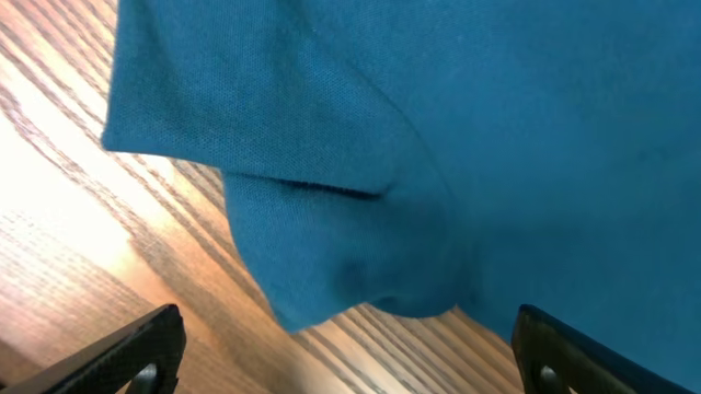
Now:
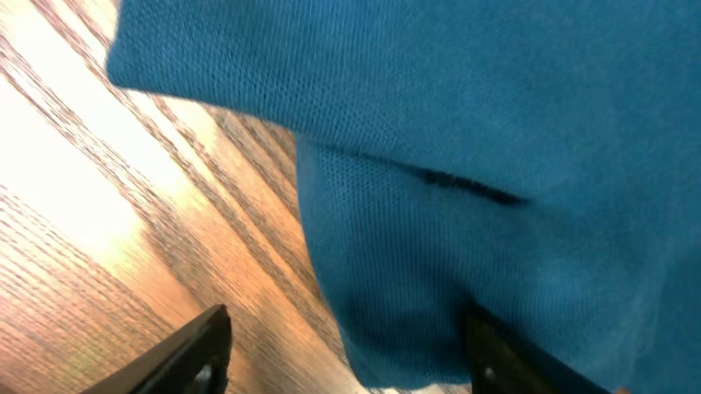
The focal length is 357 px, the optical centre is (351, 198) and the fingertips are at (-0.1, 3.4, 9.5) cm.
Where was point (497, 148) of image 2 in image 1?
[332, 164]
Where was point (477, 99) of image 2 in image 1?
[313, 137]
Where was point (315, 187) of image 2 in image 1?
[228, 197]
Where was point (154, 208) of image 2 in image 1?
[135, 223]
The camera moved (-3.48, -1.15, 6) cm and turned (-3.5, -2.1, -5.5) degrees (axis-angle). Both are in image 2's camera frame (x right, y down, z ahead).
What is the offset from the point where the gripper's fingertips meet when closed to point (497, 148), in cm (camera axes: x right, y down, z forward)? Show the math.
Same point in image 1: (332, 164)
Lens distortion: small
Corrected for the turn = (332, 164) rotated by (3.5, 2.1, 5.5) degrees = (349, 141)
Disparity in x = 349 − 497 = -148 px
Pixels from centre = 349 − 351 = -2 px
Depth = (focal length × move right − pixels from centre × move ahead) / disparity = (357 × (-3.48) − (-2) × 6) / (-148) = (-1242.36 − (-12)) / (-148) = -1230.36 / (-148) = 8.3 cm
Right of the camera = (x − centre x) × depth / focal length = (497 − 351) × 8.3 / 357 = 3.4 cm
Down from the camera = (y − centre y) × depth / focal length = (148 − 198) × 8.3 / 357 = -1.2 cm
From the fingertips = (right, down, depth) − fingertips = (3.4, -1.2, 8.3) − (-0.1, 3.4, 9.5) = (3.5, -4.6, -1.2) cm
Between the fingers? no
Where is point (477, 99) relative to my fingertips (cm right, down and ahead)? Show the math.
Same point in image 1: (313, 137)
Lens distortion: small
Corrected for the turn = (313, 137) rotated by (3.5, 2.1, 5.5) degrees = (333, 112)
Disparity in x = 333 − 477 = -144 px
Pixels from centre = 333 − 351 = -18 px
Depth = (focal length × move right − pixels from centre × move ahead) / disparity = (357 × (-3.48) − (-18) × 6) / (-144) = (-1242.36 − (-108)) / (-144) = -1134.36 / (-144) = 7.9 cm
Right of the camera = (x − centre x) × depth / focal length = (477 − 351) × 7.9 / 357 = 2.8 cm
Down from the camera = (y − centre y) × depth / focal length = (99 − 198) × 7.9 / 357 = -2.2 cm
From the fingertips = (right, down, depth) − fingertips = (2.8, -2.2, 7.9) − (-0.1, 3.4, 9.5) = (2.9, -5.6, -1.6) cm
Between the fingers? no
